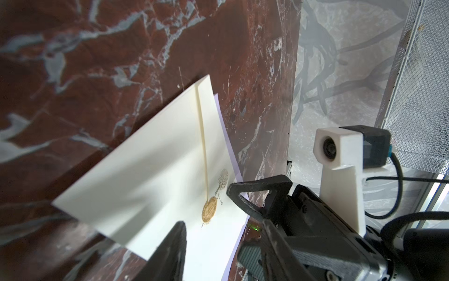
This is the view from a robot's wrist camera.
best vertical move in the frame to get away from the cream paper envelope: down
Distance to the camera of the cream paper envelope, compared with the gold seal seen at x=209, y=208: closer.
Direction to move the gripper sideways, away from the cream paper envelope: right.
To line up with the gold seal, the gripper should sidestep left.
